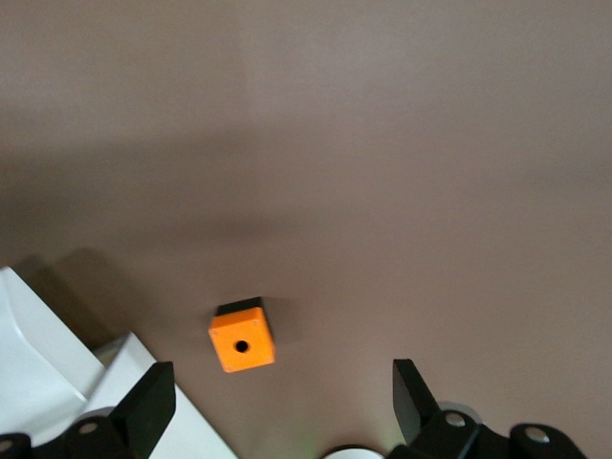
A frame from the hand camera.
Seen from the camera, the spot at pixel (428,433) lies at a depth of 100 mm.
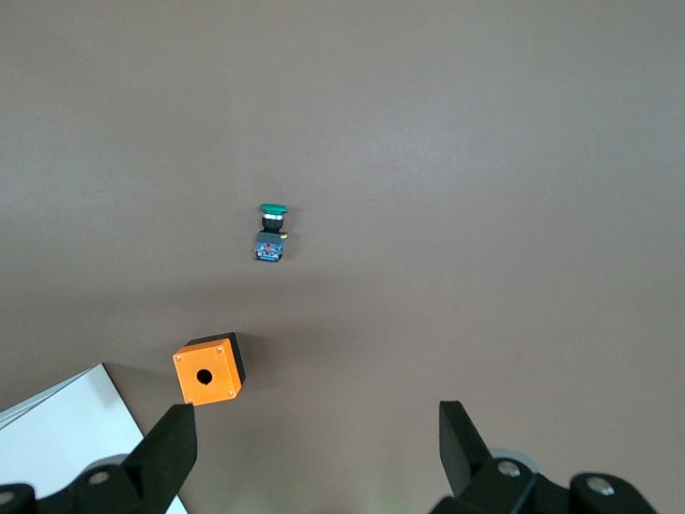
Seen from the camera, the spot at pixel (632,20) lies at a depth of 560 mm.
